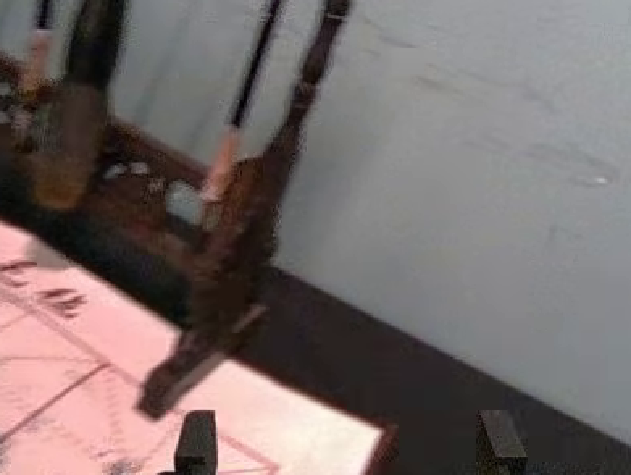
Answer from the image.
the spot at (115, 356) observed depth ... 330 mm
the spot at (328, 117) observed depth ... 420 mm
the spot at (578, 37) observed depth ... 357 mm
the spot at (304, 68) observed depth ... 272 mm
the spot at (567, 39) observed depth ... 359 mm
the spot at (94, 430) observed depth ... 286 mm
